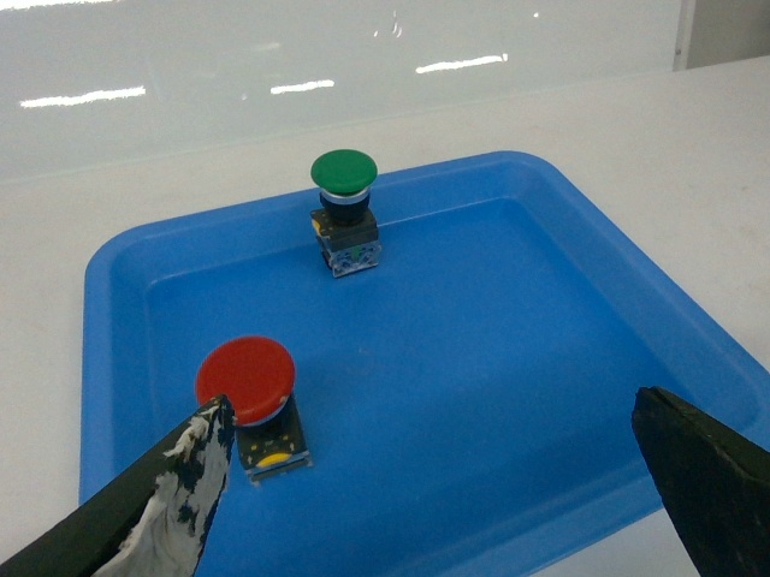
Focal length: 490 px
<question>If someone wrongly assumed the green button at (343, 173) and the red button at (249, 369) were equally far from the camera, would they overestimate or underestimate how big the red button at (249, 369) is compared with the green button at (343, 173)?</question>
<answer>Overestimate.</answer>
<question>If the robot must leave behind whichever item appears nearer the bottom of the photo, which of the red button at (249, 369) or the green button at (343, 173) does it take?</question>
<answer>The green button.</answer>
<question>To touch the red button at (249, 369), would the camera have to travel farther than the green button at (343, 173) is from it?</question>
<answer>No.</answer>
